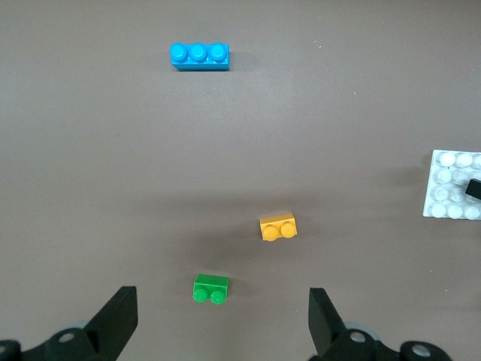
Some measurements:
Operator: How far away does the yellow block sit from the point where this was shot? Answer in a sentence.
Robot: In this image, the depth of the yellow block is roughly 51.3 centimetres.
Operator: How far away does the blue three-stud brick at pixel (201, 56) sit from the point where this was shot? Answer in a sentence.
Robot: In this image, the depth of the blue three-stud brick at pixel (201, 56) is roughly 46.5 centimetres.
Operator: How far away does the green two-stud brick at pixel (211, 287) sit from the point where this was shot? Answer in a sentence.
Robot: In this image, the depth of the green two-stud brick at pixel (211, 287) is roughly 53.8 centimetres.
Operator: How wide must the gripper open to fit around the yellow block? Answer in a sentence.
Robot: The real-world width of the yellow block is close to 4.1 centimetres.
Operator: how long is the green two-stud brick at pixel (211, 287)
Answer in a sentence.
Robot: Physically, the green two-stud brick at pixel (211, 287) is about 6.4 centimetres in length.
Operator: Could you tell me the width of the green two-stud brick at pixel (211, 287)? Answer in a sentence.
Robot: The breadth of the green two-stud brick at pixel (211, 287) is about 4.6 centimetres.
